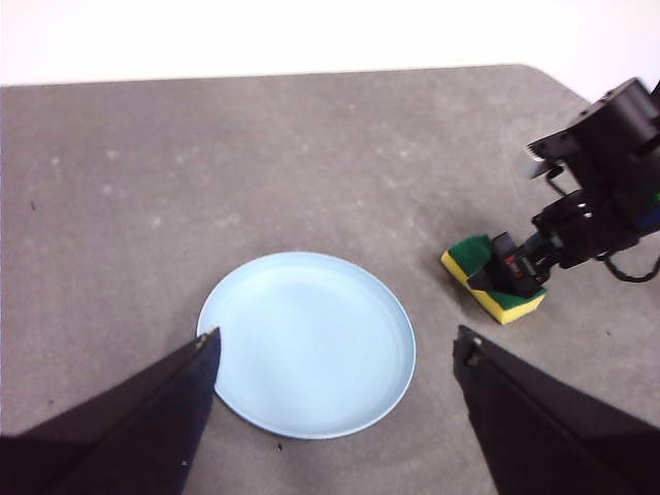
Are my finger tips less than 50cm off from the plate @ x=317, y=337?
yes
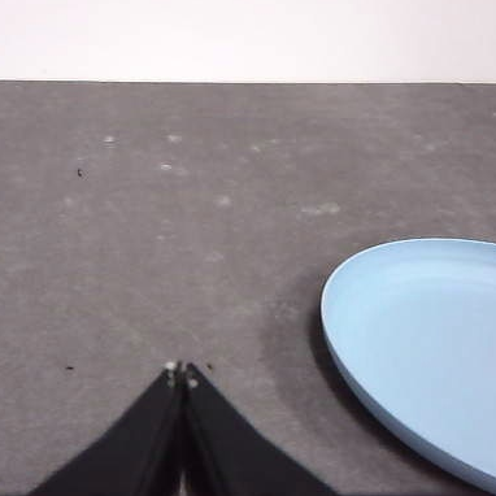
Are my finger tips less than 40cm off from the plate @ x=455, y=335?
yes
